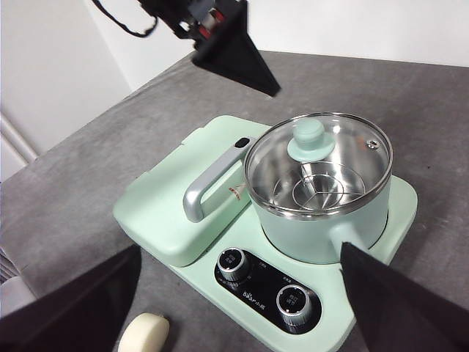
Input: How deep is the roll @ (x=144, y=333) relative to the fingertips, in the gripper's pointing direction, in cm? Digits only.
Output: 18.3
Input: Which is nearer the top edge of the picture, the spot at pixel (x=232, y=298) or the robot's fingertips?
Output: the robot's fingertips
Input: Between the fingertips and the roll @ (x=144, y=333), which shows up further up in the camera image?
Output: the fingertips
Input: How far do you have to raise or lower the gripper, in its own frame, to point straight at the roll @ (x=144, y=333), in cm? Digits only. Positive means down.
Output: 23.2
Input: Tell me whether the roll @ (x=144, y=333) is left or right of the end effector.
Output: left
